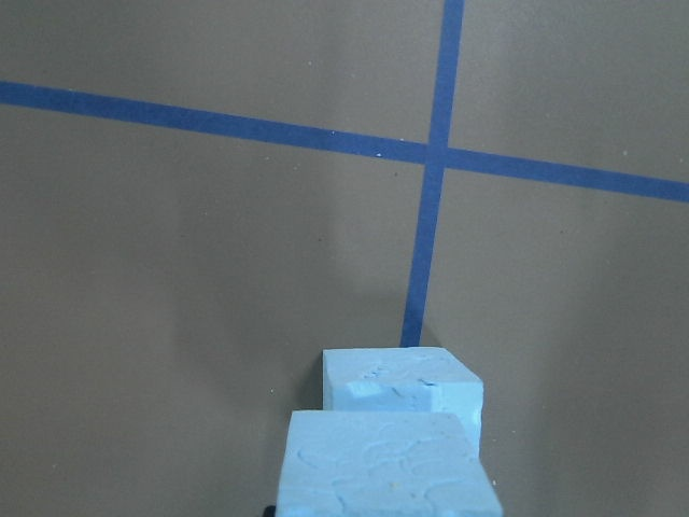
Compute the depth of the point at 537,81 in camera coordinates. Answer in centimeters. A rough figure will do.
~25 cm
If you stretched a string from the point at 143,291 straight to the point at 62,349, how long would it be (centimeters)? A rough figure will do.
~5 cm
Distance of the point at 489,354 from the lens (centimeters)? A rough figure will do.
~26 cm
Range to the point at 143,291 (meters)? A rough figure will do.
~0.24 m
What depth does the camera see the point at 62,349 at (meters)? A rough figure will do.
~0.24 m
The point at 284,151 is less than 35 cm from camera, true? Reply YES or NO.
YES
